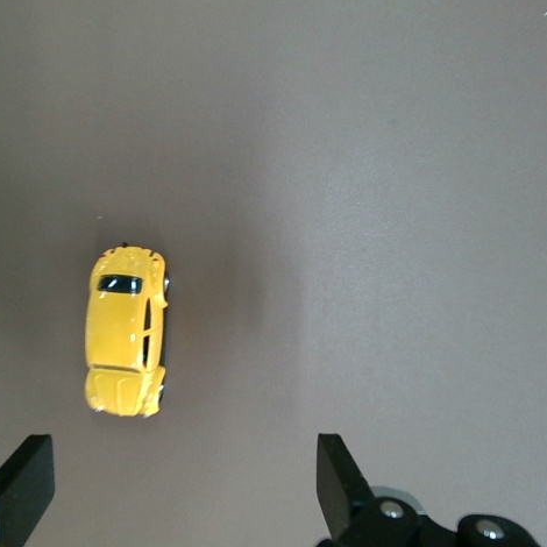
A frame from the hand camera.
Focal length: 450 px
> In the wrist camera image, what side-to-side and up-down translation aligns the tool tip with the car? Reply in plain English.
Depth aside, aligning with the car needs a move of 39 millimetres to the left and 20 millimetres up.
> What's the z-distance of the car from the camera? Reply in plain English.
Measured from the camera, the car is 254 millimetres away.
